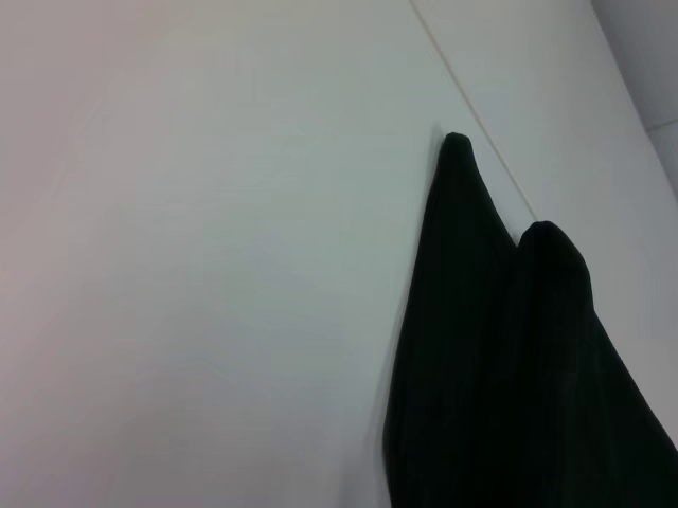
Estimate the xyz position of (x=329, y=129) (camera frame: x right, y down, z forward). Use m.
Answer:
(-0.001, -0.045, 0.225)

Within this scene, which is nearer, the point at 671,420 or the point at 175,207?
the point at 175,207

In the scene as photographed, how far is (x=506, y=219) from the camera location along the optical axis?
355mm

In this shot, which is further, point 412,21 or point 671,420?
point 671,420

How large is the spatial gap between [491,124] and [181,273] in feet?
0.887

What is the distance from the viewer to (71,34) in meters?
0.144

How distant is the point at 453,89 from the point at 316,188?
167 mm

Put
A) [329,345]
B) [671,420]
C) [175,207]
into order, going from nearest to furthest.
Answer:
[175,207], [329,345], [671,420]

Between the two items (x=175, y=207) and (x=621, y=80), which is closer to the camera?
(x=175, y=207)

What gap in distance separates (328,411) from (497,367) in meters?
0.119

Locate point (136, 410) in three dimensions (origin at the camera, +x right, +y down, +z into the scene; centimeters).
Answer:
(-4.0, 3.1, 13.2)

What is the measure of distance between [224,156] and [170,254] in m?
0.038

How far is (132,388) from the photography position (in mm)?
133

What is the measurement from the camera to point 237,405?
0.509ft

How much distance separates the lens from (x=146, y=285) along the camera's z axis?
0.142 m

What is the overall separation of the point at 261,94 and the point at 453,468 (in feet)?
0.476

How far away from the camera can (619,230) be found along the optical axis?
23.53 inches

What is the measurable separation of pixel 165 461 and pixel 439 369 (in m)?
0.130

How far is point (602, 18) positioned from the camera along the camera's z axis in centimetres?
88.7

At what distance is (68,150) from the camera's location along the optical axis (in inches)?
5.31

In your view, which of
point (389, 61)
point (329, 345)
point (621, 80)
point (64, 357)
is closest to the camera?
point (64, 357)

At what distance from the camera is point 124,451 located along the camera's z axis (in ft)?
0.418

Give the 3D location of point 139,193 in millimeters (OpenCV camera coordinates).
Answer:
(-44, -15, 147)
